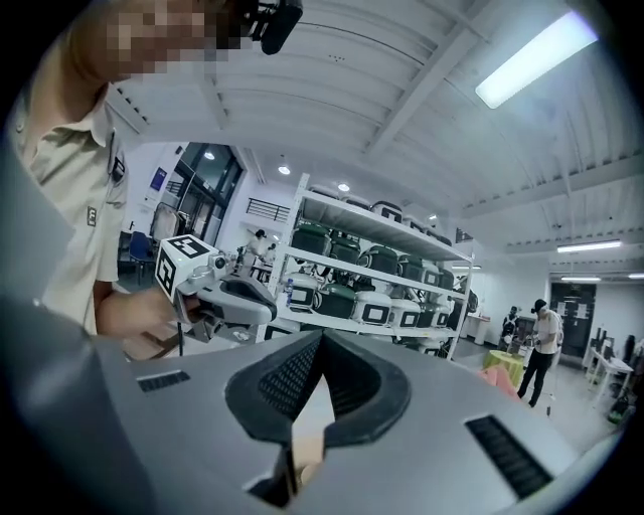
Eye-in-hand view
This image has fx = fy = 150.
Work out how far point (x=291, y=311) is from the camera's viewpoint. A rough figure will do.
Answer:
39 inches
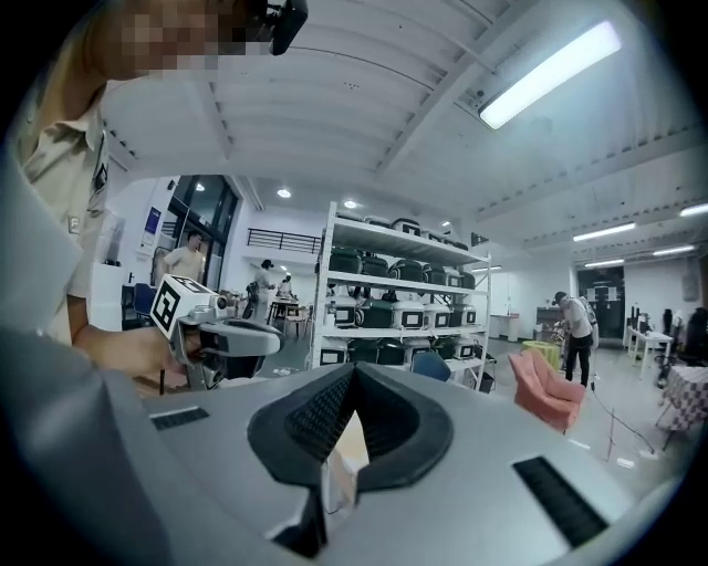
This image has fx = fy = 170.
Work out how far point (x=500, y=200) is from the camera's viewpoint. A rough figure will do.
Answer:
78 inches
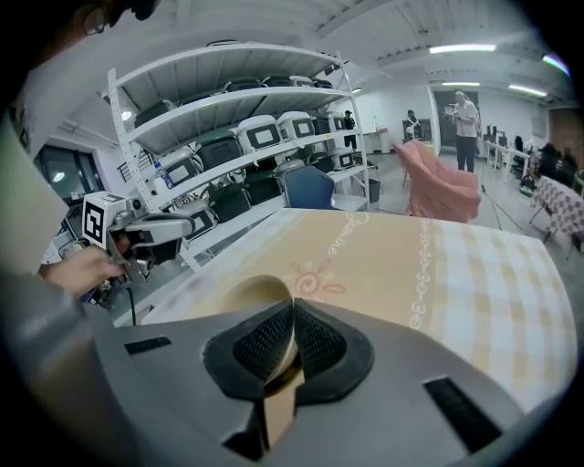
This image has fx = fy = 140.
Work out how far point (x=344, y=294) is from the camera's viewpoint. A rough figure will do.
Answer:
7 inches
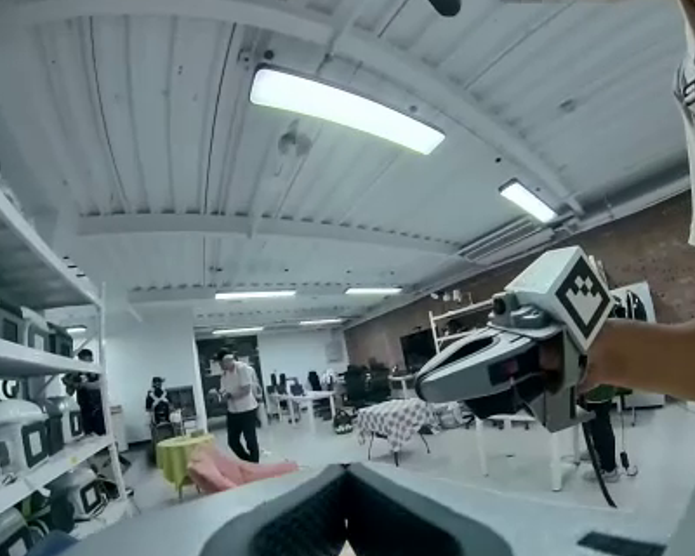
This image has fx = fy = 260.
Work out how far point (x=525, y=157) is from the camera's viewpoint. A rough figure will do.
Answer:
81 inches
